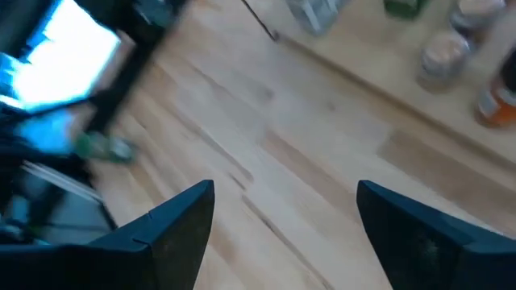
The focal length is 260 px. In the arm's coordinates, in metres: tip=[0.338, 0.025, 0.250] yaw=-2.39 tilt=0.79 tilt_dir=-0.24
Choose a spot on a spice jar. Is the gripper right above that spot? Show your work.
Spice jar: pixel (445, 55)
Where the gripper would land: (371, 209)
Error right in the image: about 0.090 m
Error up in the image: about 0.130 m
Image right, in the arm's axes = (cos(yaw), sin(yaw)) = (cos(-2.39), sin(-2.39)) = (-0.731, -0.683)
Image up, in the arm's axes = (-sin(yaw), cos(yaw)) = (0.683, -0.731)
Move = error right * image right + error up * image up = 0.090 * (-0.731, -0.683) + 0.130 * (0.683, -0.731) = (0.023, -0.157) m
Goal = tip + move = (0.338, 0.025) + (0.023, -0.157) = (0.361, -0.132) m
Distance to move = sqrt(0.023^2 + (-0.157)^2) = 0.159 m
Lined up (within 0.02 m)? 0.159 >= 0.02, so no
